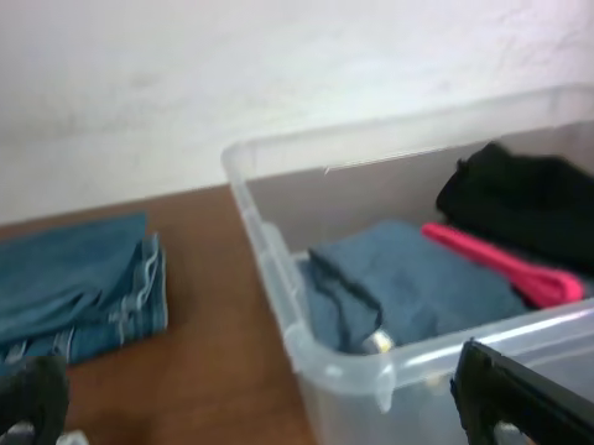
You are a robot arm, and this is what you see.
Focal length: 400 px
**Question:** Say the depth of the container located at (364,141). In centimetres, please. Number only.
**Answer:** 39.8

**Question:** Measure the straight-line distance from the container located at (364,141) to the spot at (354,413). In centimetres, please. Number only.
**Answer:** 27.7

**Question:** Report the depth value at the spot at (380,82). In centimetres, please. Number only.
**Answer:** 62.4

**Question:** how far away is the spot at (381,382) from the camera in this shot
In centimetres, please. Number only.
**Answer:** 15.3

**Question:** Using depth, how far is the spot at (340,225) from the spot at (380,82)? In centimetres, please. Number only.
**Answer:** 29.8

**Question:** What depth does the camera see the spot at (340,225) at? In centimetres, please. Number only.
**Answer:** 43.7

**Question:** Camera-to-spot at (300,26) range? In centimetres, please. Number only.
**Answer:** 55.9

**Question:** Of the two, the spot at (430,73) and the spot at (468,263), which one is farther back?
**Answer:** spot at (430,73)

